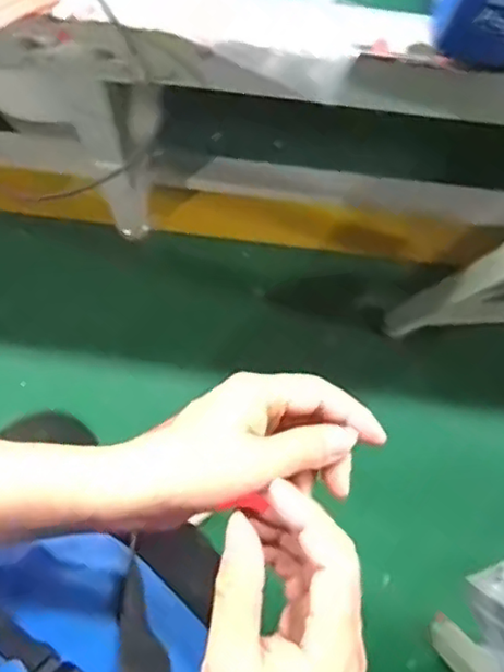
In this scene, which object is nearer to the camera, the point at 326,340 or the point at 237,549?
the point at 237,549

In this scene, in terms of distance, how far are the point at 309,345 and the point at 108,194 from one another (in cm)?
49.1

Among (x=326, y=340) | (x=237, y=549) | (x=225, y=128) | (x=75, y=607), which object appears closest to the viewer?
(x=237, y=549)

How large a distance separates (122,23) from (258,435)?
0.410 m

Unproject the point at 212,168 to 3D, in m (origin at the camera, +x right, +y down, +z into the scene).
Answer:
(-0.071, -0.299, 1.183)

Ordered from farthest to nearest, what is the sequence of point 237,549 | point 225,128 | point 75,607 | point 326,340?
1. point 326,340
2. point 225,128
3. point 75,607
4. point 237,549

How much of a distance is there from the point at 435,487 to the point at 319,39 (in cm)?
91.3

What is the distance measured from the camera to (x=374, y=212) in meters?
1.299

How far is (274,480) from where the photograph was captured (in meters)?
0.314

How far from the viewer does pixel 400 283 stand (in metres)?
1.298

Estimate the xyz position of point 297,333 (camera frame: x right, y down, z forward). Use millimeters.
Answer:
(88, -12, 1386)

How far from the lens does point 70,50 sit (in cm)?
59.7

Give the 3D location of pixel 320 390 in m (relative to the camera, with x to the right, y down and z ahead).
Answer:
(0.032, 0.024, 0.341)

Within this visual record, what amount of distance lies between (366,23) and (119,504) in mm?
448

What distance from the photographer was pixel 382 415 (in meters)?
1.324

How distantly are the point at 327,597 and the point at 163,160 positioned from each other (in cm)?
98.4

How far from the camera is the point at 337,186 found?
125.4 centimetres

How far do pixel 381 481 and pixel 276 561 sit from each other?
101.2 cm

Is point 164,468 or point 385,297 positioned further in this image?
point 385,297

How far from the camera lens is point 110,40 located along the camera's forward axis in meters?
0.581

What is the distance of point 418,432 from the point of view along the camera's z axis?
129.8cm

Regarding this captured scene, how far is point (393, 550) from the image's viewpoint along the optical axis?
1.269 m
